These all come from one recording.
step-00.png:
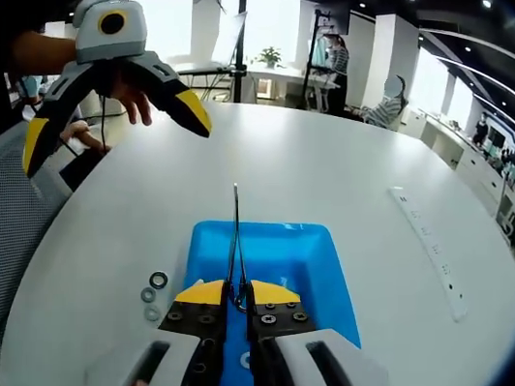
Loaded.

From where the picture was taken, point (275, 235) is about 19 cm away.
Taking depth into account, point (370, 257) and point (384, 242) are 5 cm apart.
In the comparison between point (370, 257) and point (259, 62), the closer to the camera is point (370, 257).
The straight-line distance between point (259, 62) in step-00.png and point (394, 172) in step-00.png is 294 cm.
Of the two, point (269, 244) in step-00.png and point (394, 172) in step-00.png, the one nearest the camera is point (269, 244) in step-00.png.
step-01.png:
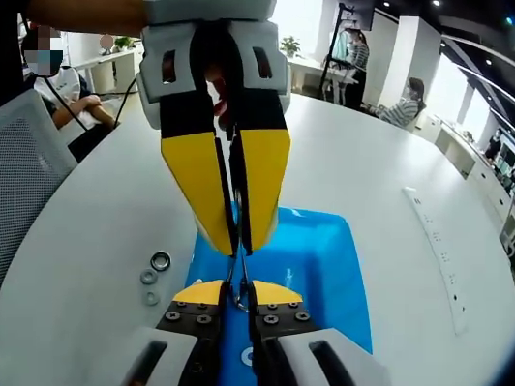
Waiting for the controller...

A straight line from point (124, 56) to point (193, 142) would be 340 cm long.
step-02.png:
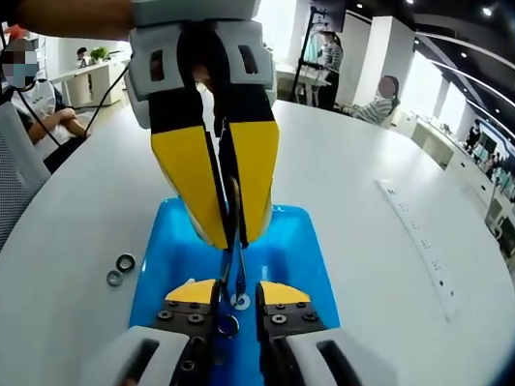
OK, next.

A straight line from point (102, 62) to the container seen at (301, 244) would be 392 cm long.
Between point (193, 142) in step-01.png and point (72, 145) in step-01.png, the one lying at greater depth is point (72, 145) in step-01.png.
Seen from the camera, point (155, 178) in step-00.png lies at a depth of 29 cm.
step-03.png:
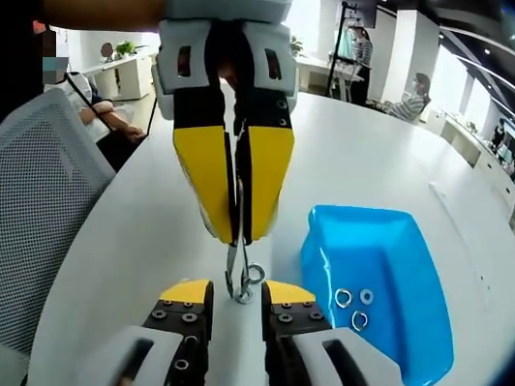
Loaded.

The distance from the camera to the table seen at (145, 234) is 18 cm.
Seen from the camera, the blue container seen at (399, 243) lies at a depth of 17 cm.
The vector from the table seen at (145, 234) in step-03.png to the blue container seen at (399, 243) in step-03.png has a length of 26 cm.
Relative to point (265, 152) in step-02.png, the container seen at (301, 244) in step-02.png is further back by 9 cm.
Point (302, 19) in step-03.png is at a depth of 269 cm.
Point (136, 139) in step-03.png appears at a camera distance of 68 cm.
